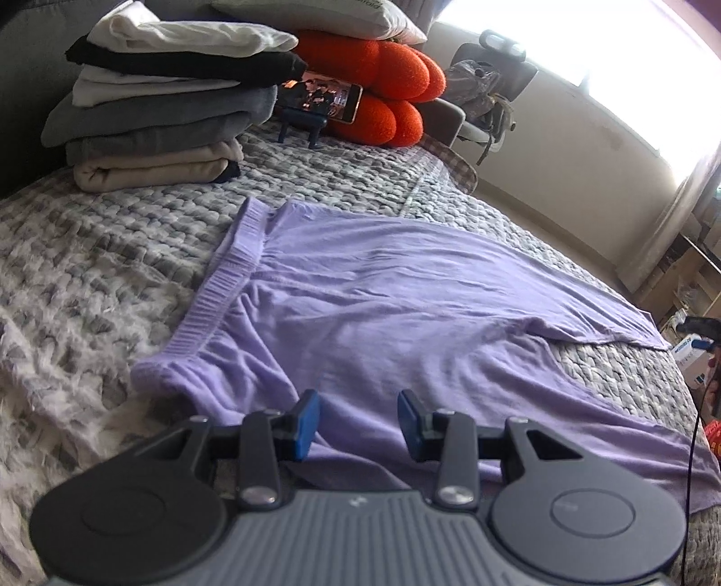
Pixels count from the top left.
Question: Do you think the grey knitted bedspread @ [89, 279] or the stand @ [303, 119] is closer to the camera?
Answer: the grey knitted bedspread

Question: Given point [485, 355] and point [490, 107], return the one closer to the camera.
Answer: point [485, 355]

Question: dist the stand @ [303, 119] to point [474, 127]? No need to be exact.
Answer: 122 centimeters

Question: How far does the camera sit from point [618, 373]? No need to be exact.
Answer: 29 centimeters

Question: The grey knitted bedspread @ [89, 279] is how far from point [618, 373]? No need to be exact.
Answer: 51 centimeters

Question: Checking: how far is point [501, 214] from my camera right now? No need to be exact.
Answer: 49 centimeters

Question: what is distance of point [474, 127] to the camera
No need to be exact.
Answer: 133 centimeters

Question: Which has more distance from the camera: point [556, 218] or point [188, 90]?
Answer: point [556, 218]

